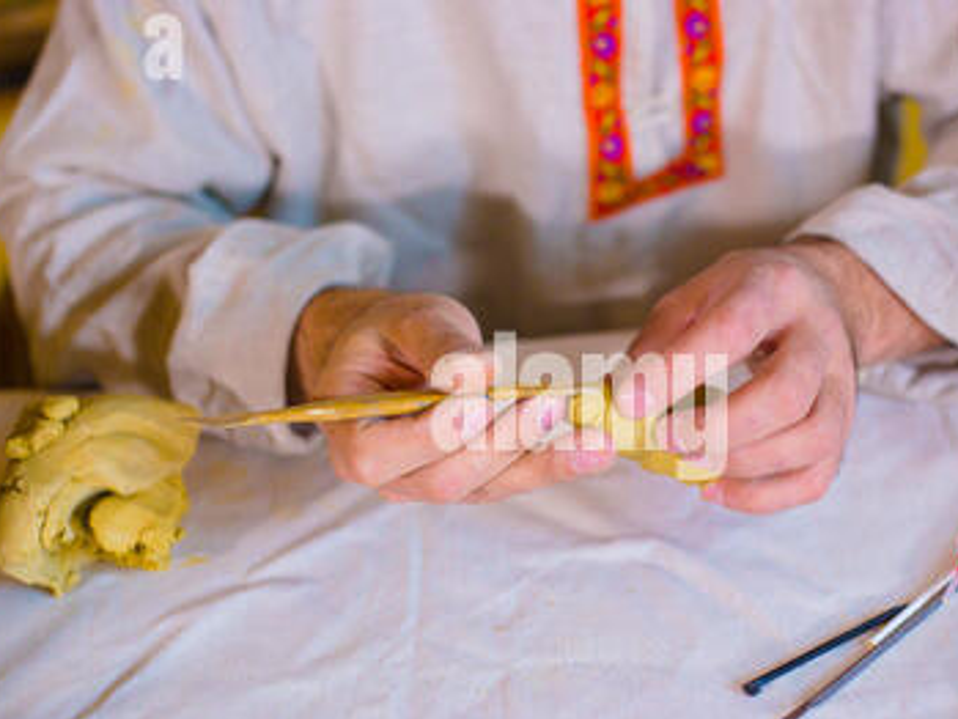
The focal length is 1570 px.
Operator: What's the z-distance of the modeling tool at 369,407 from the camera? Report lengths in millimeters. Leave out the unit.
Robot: 679
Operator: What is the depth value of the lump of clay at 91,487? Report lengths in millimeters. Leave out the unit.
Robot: 729
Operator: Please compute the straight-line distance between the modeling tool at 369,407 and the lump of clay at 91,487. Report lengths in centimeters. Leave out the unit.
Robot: 14.9
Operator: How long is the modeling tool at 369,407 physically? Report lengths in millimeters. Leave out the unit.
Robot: 166
